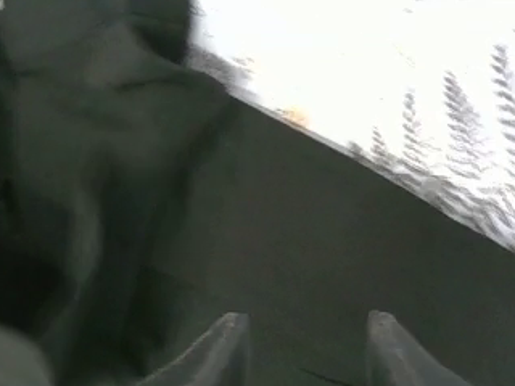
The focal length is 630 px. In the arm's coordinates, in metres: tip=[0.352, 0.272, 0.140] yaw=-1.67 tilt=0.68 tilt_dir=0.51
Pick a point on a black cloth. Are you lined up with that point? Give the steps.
Black cloth: at (39, 203)
Going straight down, the gripper lands at: (436, 206)
Offset right in the image ~ -0.198 m
Offset up in the image ~ -0.016 m
Image right, in the arm's axes = (cos(yaw), sin(yaw)) = (cos(-1.67), sin(-1.67)) = (-0.099, -0.995)
Image up, in the arm's axes = (-sin(yaw), cos(yaw)) = (0.995, -0.099)
Move = offset right * image right + offset up * image up = -0.198 * (-0.099, -0.995) + (-0.016) * (0.995, -0.099) = (0.004, 0.199) m
Goal = tip + move = (0.352, 0.272) + (0.004, 0.199) = (0.356, 0.471) m
Distance to move = sqrt(0.004**2 + 0.199**2) = 0.199 m
Lined up (within 0.02 m)? 0.199 >= 0.02, so no
